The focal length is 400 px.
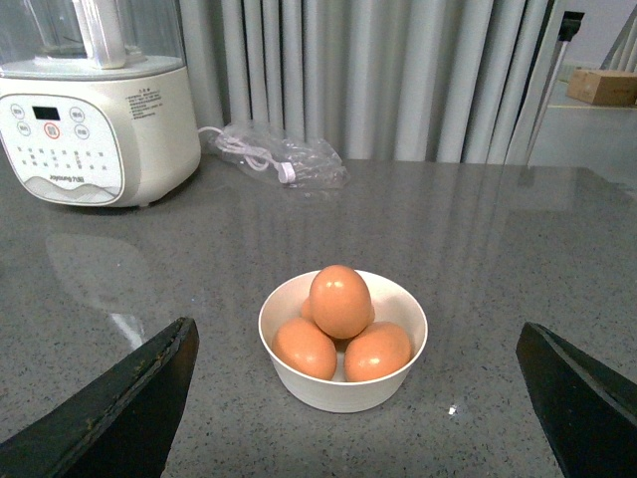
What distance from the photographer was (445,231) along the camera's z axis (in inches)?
19.54

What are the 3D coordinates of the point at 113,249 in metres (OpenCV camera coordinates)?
(-0.234, 0.006, 0.449)

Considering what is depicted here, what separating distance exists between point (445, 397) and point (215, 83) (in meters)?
0.62

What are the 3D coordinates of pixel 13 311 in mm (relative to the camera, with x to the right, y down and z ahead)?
(-279, 61, 358)

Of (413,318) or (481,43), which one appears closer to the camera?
(413,318)

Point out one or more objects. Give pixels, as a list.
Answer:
- white bowl (342, 383)

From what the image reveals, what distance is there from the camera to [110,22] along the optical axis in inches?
16.84

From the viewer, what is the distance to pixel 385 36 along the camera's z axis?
64.1cm

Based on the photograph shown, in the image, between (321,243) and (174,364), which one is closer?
(174,364)

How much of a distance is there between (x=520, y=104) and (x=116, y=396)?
29.84 inches

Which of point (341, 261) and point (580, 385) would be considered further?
point (341, 261)

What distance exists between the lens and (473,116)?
0.69 m

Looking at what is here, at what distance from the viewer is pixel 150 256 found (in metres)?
0.44

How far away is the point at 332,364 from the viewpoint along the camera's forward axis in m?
0.26

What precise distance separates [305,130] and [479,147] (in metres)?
0.31

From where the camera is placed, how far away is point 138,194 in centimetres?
50.5

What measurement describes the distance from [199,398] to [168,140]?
1.162 ft

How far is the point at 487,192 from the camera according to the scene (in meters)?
0.60
